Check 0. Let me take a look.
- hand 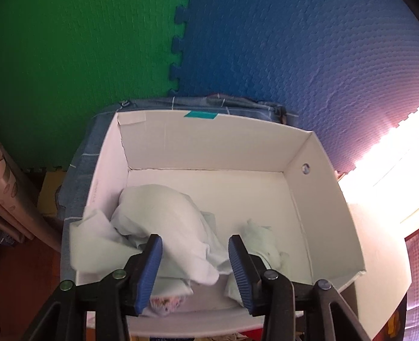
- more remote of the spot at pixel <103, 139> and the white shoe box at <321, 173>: the spot at pixel <103, 139>
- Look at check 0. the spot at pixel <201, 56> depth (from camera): 37.8 centimetres
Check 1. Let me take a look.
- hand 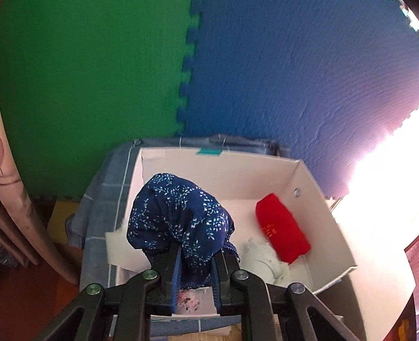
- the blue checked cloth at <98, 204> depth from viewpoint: 30.3 centimetres
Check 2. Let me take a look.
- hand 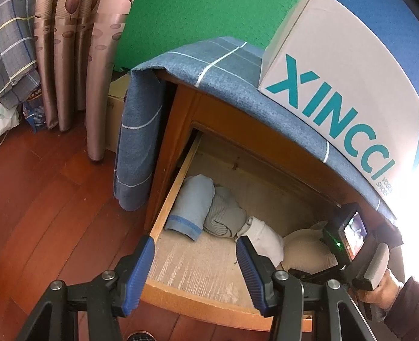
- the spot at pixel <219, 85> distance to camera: 13.0 centimetres
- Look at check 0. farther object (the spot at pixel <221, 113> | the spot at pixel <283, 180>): the spot at pixel <221, 113>
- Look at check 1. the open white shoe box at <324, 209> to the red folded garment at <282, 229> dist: 8.4 centimetres
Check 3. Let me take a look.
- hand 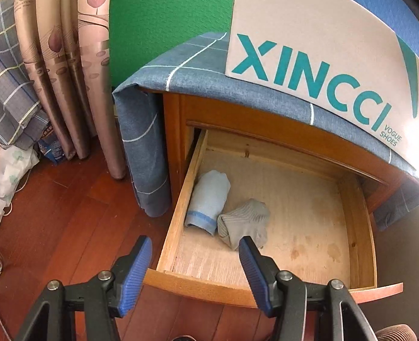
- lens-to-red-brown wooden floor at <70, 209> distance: 53.6 centimetres
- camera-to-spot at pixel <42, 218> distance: 48.8 centimetres
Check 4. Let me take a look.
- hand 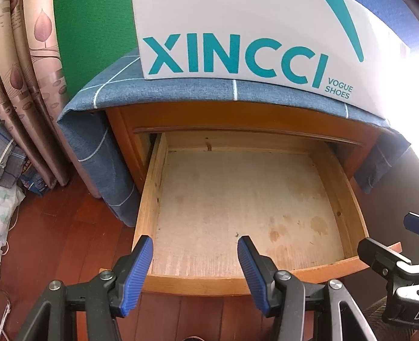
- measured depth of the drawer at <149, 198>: 25.9 centimetres
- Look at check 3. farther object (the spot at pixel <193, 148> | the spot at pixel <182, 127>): the spot at pixel <193, 148>
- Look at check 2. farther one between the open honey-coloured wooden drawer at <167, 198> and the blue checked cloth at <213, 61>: the open honey-coloured wooden drawer
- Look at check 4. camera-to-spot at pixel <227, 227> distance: 29.6 centimetres
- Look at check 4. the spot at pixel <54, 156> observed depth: 55.9 centimetres
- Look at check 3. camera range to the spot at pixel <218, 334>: 35.1 centimetres
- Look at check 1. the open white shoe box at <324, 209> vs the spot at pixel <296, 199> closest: the open white shoe box at <324, 209>
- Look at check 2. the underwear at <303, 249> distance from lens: 28.7 centimetres
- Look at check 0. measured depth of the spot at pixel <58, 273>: 48.0 centimetres
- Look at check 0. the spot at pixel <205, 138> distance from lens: 26.2 centimetres
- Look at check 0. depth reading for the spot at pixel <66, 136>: 45.8 centimetres
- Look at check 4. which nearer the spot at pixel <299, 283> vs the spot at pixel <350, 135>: the spot at pixel <299, 283>
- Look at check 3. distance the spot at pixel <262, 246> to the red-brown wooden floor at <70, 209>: 65.6 centimetres
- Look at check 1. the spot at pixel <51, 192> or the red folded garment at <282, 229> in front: the red folded garment at <282, 229>
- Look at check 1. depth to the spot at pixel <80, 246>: 40.6 centimetres
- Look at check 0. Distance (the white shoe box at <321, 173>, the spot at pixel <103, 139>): 39.4 centimetres
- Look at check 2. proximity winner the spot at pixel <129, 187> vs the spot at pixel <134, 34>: the spot at pixel <129, 187>
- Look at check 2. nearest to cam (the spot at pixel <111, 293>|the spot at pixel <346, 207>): the spot at pixel <111, 293>
